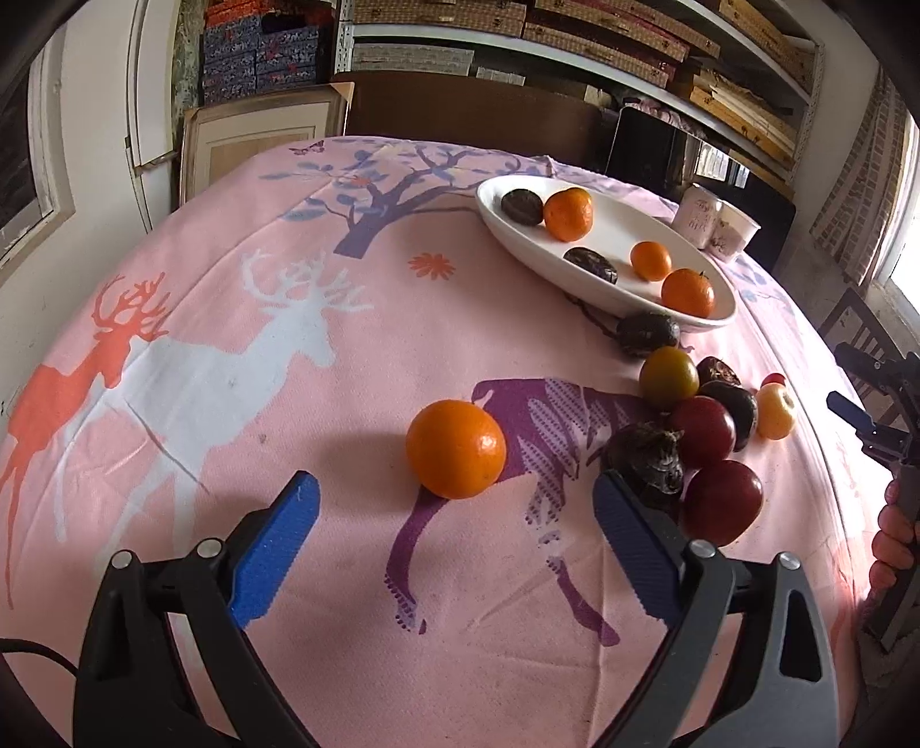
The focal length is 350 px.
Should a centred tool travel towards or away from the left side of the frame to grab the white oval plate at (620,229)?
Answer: Away from.
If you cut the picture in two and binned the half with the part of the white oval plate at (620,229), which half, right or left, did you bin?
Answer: Right.
